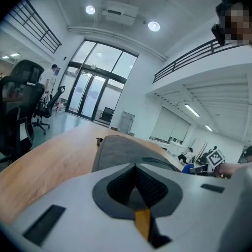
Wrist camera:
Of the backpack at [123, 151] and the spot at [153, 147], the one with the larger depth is the spot at [153, 147].
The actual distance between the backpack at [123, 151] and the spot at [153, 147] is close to 74 centimeters.
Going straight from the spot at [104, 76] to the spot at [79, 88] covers 151 centimeters.
